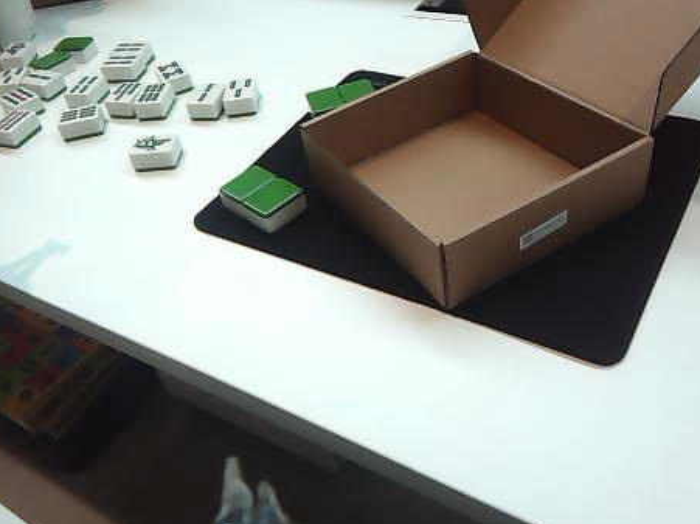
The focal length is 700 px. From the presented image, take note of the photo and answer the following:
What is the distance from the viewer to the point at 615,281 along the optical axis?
1.632ft

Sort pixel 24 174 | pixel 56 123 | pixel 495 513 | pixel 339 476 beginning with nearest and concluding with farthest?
1. pixel 495 513
2. pixel 24 174
3. pixel 56 123
4. pixel 339 476

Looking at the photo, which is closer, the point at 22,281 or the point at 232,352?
the point at 232,352

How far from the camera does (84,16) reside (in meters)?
1.024

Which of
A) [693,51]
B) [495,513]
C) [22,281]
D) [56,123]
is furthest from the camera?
[56,123]

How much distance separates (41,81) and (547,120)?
1.943 ft

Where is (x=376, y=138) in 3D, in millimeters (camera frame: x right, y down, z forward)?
(24, -111, 630)

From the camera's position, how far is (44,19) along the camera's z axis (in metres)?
1.037

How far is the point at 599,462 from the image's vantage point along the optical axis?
0.405 m

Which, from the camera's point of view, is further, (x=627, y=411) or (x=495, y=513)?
(x=627, y=411)

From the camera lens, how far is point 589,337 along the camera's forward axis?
0.466 m

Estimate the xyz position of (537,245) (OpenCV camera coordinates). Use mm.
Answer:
(133, -12, 508)

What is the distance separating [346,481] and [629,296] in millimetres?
909

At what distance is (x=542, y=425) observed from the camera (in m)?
0.426

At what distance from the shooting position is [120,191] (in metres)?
0.668

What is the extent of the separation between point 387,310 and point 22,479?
3.829 feet

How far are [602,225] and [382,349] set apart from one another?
196mm

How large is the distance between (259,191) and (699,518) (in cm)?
38.5

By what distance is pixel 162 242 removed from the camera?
60.3 centimetres

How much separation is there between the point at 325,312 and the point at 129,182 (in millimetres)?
279

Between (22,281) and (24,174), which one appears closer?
(22,281)

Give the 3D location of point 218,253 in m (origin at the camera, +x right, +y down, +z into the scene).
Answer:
(-0.109, -0.007, 0.580)

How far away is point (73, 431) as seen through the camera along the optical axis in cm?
133.4
